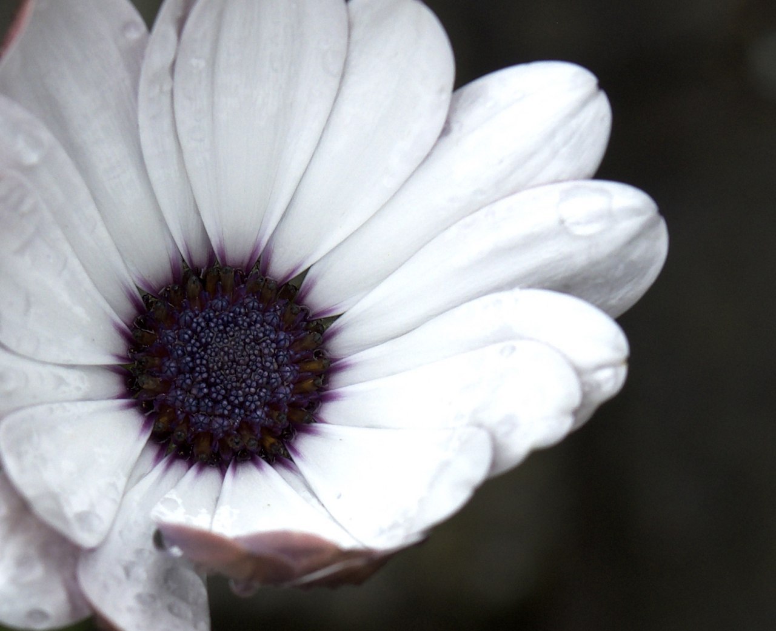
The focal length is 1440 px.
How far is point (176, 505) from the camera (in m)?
0.085
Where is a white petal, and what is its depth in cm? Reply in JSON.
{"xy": [520, 255], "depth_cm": 8.9}
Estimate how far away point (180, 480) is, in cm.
8.8
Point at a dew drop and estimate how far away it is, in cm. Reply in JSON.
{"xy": [585, 210], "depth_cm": 8.7}
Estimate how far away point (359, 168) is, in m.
0.093
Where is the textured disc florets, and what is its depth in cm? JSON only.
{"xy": [227, 365], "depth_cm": 9.8}
